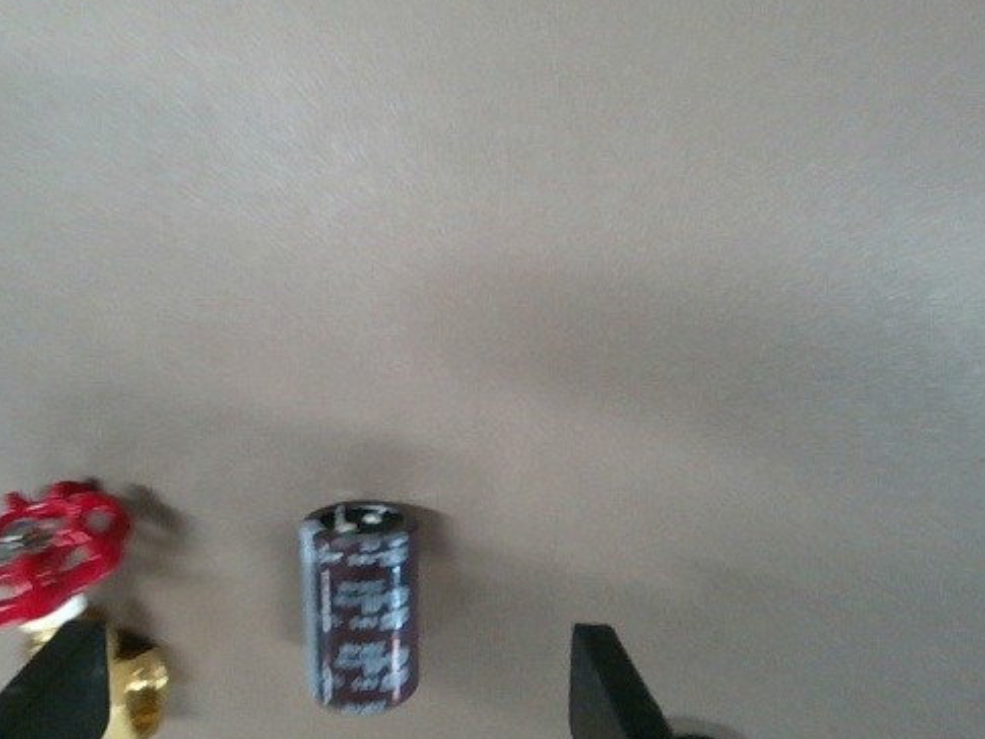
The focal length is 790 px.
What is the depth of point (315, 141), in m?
0.20
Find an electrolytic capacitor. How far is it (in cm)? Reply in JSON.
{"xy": [360, 608], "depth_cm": 19.3}
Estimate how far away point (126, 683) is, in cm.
21.9
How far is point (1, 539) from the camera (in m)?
0.20
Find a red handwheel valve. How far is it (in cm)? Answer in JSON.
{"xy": [37, 573], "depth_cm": 19.0}
